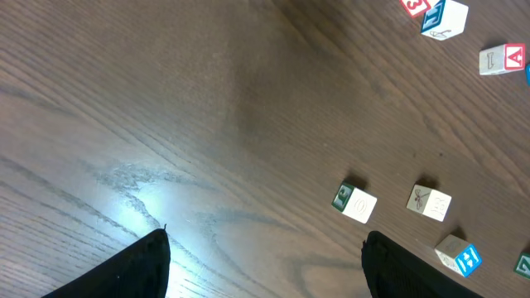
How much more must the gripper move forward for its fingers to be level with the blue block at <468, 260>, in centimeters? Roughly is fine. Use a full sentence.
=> Counting only the direction the gripper points, the blue block at <468, 260> is ahead of the jaw tips by 15 centimeters.
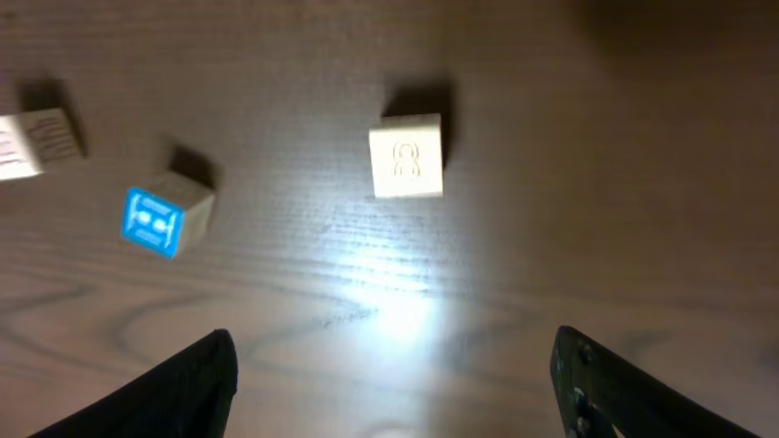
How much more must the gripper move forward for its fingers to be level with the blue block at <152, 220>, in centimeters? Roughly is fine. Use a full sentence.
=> Counting only the direction the gripper points, the blue block at <152, 220> is ahead of the jaw tips by 10 centimeters.
